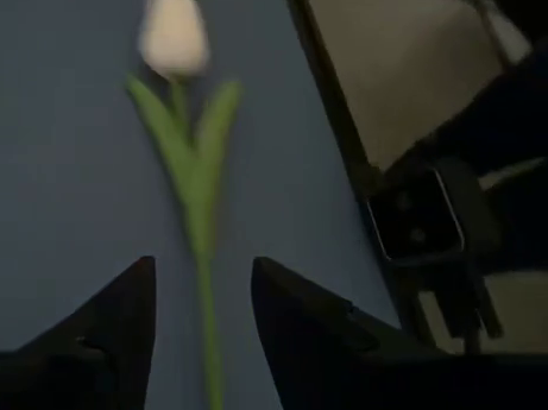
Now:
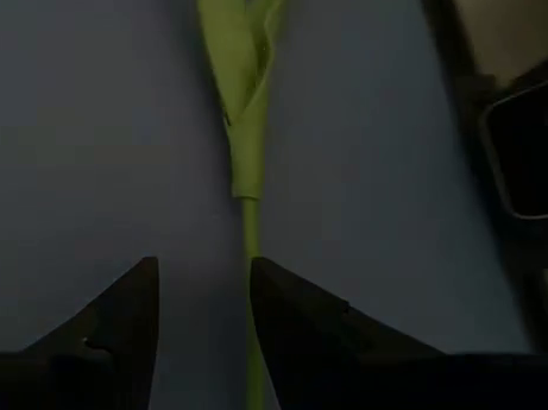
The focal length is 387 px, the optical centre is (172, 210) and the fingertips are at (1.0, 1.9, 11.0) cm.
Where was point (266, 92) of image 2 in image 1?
[215, 182]
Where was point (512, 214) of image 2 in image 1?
[388, 258]
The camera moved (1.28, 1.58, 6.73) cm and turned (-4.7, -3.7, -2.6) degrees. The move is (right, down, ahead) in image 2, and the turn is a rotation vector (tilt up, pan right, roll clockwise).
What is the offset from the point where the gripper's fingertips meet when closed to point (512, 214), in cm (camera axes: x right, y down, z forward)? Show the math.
In image 1: (388, 258)
Lens distortion: small
Corrected for the turn = (388, 258) rotated by (4.7, 3.7, 2.6) degrees = (418, 238)
Shift in x = 418 - 512 = -94 px
Pixels from centre = 418 - 172 = 246 px
Depth = (focal length × move right - pixels from centre × move ahead) / shift = (387 × 1.28 - 246 × 6.73) / (-94) = (495.36 - 1655.58) / (-94) = -1160.22 / (-94) = 12.3 cm
Right of the camera ≈ 11.0 cm
Down from the camera ≈ 0.1 cm
From the fingertips = (right, down, depth) - fingertips = (11.0, 0.1, 12.3) - (1.0, 1.9, 11.0) = (10.0, -1.8, 1.3) cm
Would closing now pinch that exact spot? no
